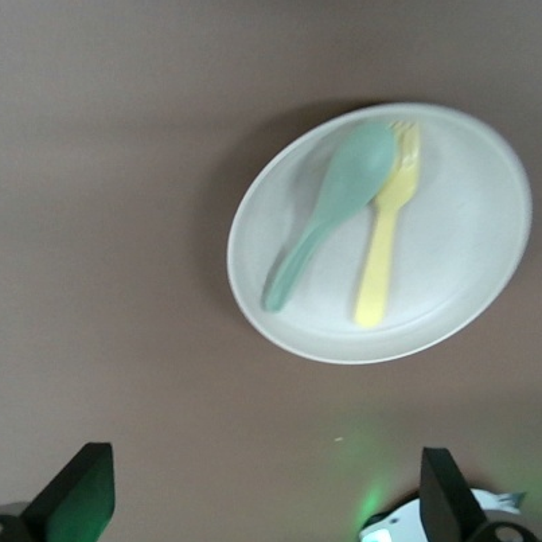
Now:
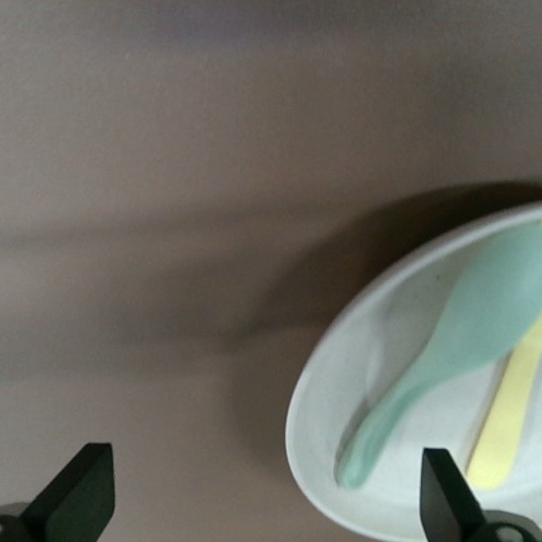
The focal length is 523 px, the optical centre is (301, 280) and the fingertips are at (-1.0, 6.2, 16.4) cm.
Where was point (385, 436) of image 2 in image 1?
[295, 273]
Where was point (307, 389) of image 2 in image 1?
[242, 226]
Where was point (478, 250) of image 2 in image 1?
[347, 135]
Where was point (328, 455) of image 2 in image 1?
[258, 285]
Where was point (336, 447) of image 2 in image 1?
[264, 282]
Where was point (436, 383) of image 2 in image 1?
[328, 229]
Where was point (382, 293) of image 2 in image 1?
[286, 158]
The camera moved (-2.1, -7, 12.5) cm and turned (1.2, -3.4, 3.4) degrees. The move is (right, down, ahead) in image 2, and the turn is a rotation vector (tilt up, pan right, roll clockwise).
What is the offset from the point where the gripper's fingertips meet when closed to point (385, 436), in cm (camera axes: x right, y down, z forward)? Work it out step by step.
In image 1: (295, 273)
Lens distortion: small
Corrected for the turn = (295, 273) rotated by (-1.2, 3.4, -3.4) degrees = (326, 283)
Disparity in y = 283 − 436 = -153 px
Pixels from centre = 283 − 280 = 3 px
Depth = (focal length × move down − pixels from centre × move ahead) ÷ disparity = (523 × (-7) − 3 × 12.5) ÷ (-153) = (-3661 − 37.5) ÷ (-153) = -3698.5 ÷ (-153) = 24.2 cm
Right of the camera = (x − centre x) × depth ÷ focal length = (385 − 301) × 24.2 ÷ 523 = 3.9 cm
Down from the camera = (y − centre y) × depth ÷ focal length = (436 − 280) × 24.2 ÷ 523 = 7.2 cm
From the fingertips = (right, down, depth) − fingertips = (3.9, 7.2, 24.2) − (-1.0, 6.2, 16.4) = (4.9, 1.0, 7.8) cm
Between the fingers? no
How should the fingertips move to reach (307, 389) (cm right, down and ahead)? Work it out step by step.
In image 1: (242, 226)
Lens distortion: small
Corrected for the turn = (242, 226) rotated by (-1.2, 3.4, -3.4) degrees = (271, 240)
Disparity in y = 240 − 389 = -149 px
Pixels from centre = 240 − 280 = -40 px
Depth = (focal length × move down − pixels from centre × move ahead) ÷ disparity = (523 × (-7) − (-40) × 12.5) ÷ (-149) = (-3661 − (-500)) ÷ (-149) = -3161 ÷ (-149) = 21.2 cm
Right of the camera = (x − centre x) × depth ÷ focal length = (307 − 301) × 21.2 ÷ 523 = 0.2 cm
Down from the camera = (y − centre y) × depth ÷ focal length = (389 − 280) × 21.2 ÷ 523 = 4.4 cm
From the fingertips = (right, down, depth) − fingertips = (0.2, 4.4, 21.2) − (-1.0, 6.2, 16.4) = (1.2, -1.8, 4.8) cm
Between the fingers? no
